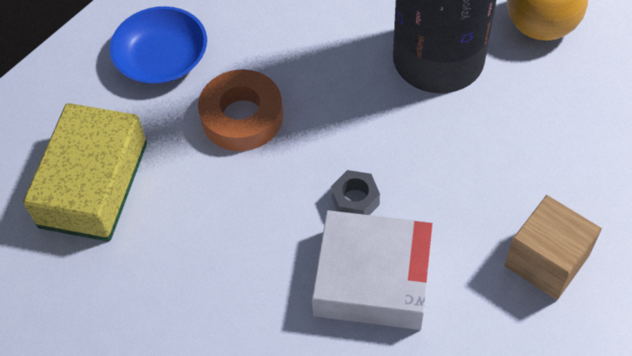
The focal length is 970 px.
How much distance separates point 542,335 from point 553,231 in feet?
0.24

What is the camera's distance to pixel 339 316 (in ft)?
2.22

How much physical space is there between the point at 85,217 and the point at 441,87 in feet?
0.97

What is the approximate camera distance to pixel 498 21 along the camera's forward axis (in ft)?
2.68

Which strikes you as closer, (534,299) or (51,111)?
(534,299)

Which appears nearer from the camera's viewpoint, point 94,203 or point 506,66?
point 94,203

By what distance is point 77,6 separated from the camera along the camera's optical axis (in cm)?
135.4

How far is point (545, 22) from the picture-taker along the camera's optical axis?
76.6 centimetres

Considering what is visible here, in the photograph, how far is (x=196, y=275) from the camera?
704 millimetres

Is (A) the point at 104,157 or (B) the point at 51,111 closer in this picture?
(A) the point at 104,157

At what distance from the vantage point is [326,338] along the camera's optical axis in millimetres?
675

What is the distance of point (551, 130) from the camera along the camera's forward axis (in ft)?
2.49

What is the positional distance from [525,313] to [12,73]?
457mm

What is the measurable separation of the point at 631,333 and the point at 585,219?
0.280ft

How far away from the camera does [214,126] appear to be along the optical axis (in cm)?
74.9

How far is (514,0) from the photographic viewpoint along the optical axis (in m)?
0.78

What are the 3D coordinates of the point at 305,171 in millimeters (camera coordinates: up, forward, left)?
(5, 747, 8)

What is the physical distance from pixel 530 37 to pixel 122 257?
1.239 feet

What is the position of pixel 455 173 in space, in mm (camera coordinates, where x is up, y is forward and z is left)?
(4, 741, -107)

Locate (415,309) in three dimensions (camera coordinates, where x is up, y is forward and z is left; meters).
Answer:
(-0.088, 0.651, -0.067)

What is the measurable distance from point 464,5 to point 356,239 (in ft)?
0.60
